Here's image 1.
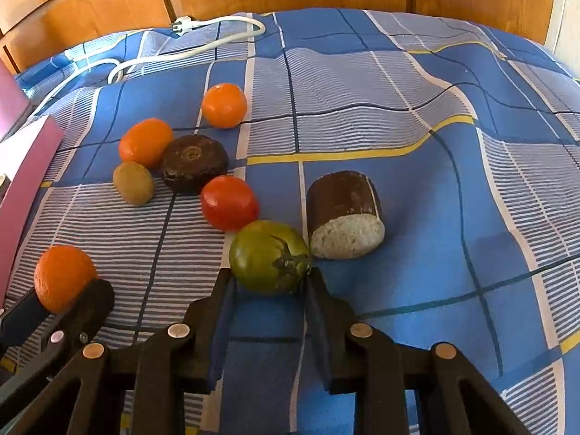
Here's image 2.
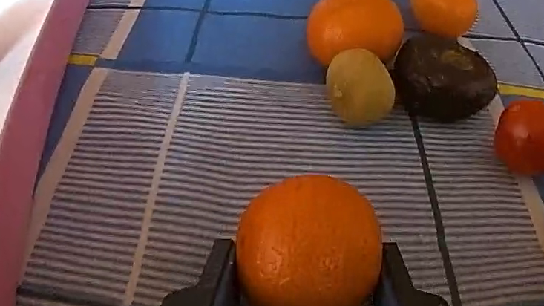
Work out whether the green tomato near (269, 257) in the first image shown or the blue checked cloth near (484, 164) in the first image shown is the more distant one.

My answer is the blue checked cloth.

